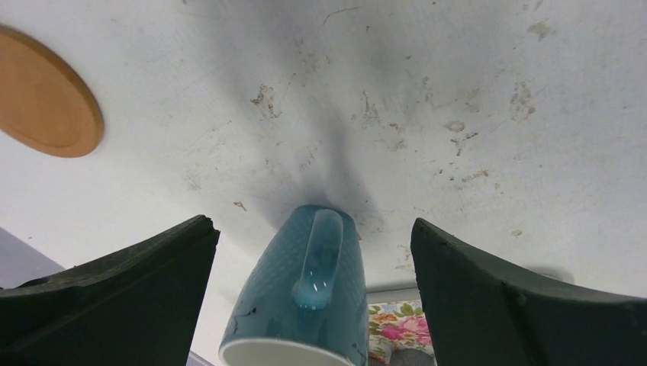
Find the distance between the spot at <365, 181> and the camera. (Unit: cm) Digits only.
21.4

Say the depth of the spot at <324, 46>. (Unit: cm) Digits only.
16.1

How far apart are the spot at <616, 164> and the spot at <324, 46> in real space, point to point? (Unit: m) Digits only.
0.169

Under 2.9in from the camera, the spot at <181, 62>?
No.

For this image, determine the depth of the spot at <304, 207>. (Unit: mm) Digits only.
237

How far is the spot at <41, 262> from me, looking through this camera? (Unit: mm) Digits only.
378

